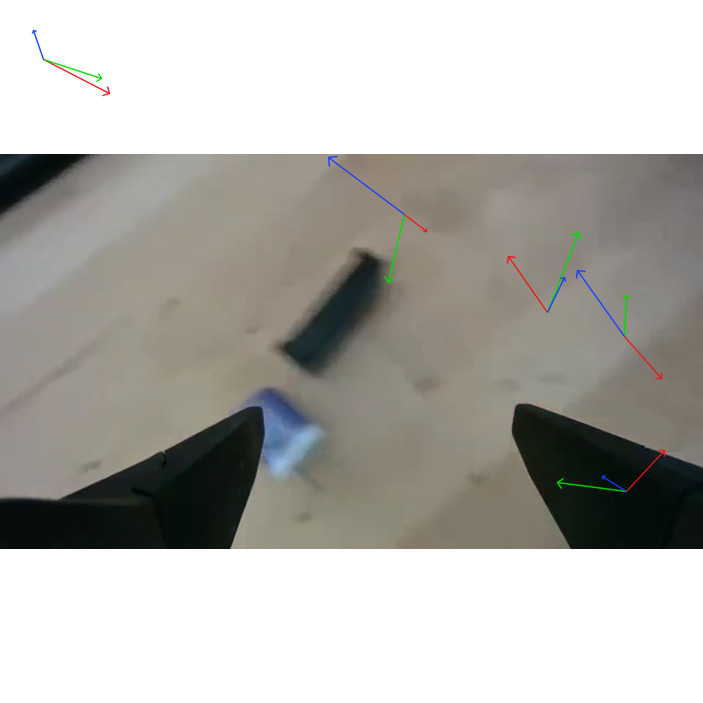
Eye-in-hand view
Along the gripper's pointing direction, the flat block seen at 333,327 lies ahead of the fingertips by 6 centimetres.
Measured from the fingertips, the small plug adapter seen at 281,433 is 6 centimetres away.
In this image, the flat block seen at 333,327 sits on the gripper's left.
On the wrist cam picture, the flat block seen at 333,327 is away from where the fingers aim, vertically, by 1 centimetre up.
